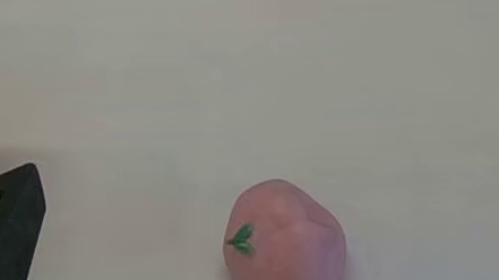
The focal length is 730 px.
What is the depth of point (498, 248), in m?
0.364
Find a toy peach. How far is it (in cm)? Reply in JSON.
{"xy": [284, 245], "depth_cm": 30.8}
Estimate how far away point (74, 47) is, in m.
0.550
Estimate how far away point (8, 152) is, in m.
0.444
